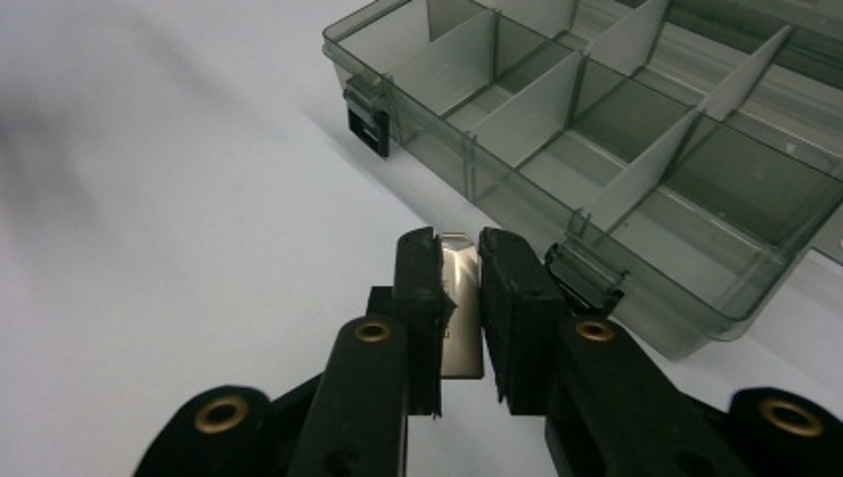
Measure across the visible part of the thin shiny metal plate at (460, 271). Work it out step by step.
Physical size ≈ 3.1 cm
Edges: (460, 235), (462, 378)
Size in pixels = √((462 - 460)² + (378 - 235)²) = 143 px
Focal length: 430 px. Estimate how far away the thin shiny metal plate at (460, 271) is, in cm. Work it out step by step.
Depth = focal length × physical size / size in pixels = 430 × 3.1 / 143 = 9.3 cm
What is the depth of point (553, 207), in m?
0.138
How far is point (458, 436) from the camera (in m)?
0.139
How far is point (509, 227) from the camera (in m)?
0.175
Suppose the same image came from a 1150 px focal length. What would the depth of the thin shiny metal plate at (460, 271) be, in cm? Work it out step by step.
Depth = focal length × physical size / size in pixels = 1150 × 3.1 / 143 = 24.9 cm
